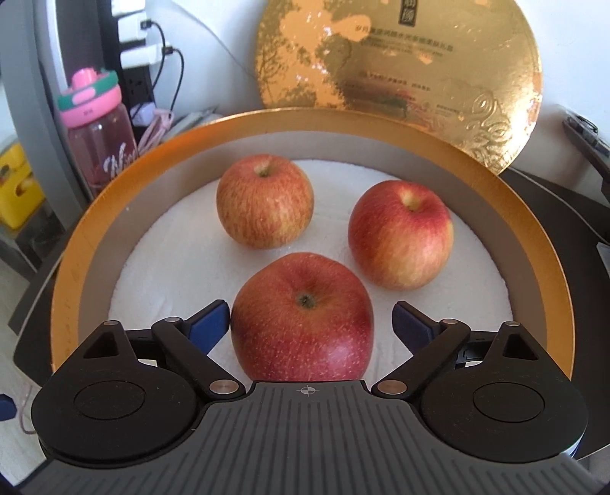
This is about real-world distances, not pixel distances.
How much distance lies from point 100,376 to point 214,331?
61 millimetres

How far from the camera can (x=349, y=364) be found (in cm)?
12.2

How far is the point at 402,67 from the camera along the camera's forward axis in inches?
10.40

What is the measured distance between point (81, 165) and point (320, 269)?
27.8 cm

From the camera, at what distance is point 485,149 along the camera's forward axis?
0.279m

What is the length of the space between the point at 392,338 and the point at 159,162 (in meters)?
0.250

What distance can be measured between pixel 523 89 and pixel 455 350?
332 millimetres

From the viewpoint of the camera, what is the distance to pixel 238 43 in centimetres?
36.1

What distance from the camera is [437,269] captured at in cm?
18.1

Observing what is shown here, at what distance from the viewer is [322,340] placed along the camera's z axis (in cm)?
12.1

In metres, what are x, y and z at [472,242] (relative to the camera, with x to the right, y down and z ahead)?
(0.159, 0.001, 0.249)

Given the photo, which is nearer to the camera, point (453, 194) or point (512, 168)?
point (453, 194)

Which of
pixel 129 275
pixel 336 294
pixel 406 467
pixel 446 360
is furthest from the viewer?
pixel 129 275

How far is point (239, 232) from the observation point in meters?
0.205

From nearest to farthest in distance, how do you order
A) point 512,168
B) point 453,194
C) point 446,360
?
point 446,360 < point 453,194 < point 512,168

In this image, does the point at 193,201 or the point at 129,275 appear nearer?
the point at 129,275

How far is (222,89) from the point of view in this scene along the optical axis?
1.392ft

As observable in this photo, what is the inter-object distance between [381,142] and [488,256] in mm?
166

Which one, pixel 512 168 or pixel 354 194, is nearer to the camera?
pixel 354 194

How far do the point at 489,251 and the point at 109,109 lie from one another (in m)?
0.391

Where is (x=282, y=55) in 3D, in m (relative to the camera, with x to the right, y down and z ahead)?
(-0.035, -0.228, 0.292)

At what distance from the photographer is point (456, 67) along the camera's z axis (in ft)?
0.803

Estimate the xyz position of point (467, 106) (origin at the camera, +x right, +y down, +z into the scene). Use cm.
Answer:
(17.7, -15.4, 26.2)
